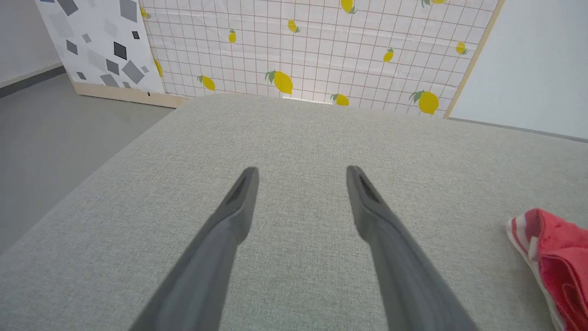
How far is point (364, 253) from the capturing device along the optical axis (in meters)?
0.195

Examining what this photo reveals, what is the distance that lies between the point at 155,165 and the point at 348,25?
2.550ft

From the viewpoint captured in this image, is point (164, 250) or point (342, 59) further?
point (342, 59)

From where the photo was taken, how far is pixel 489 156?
1.045 feet

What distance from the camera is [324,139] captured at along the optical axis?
0.328 metres

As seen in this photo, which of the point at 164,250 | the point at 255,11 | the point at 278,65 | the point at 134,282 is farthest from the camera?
the point at 278,65

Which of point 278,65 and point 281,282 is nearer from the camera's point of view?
point 281,282

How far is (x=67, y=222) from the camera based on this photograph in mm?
213

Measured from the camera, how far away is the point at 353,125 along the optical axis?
36.9cm

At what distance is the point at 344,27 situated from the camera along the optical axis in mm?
781

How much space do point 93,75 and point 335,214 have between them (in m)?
1.440

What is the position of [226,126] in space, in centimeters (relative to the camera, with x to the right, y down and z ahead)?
(-10.5, -4.9, 35.4)

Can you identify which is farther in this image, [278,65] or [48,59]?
[48,59]

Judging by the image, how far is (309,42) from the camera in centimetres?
83.0

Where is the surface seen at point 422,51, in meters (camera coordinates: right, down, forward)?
(0.464, -0.377, 0.785)

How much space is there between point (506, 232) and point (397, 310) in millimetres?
244

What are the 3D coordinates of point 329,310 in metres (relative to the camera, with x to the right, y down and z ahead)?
(0.027, 0.113, 0.162)

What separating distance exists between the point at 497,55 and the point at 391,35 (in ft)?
1.736

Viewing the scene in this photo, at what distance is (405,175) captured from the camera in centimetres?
27.3

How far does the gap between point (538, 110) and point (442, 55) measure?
671 mm

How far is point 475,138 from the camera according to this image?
1.183ft

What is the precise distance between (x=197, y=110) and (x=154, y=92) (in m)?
0.875

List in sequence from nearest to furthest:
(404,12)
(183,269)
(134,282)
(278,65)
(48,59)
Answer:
1. (183,269)
2. (134,282)
3. (404,12)
4. (278,65)
5. (48,59)
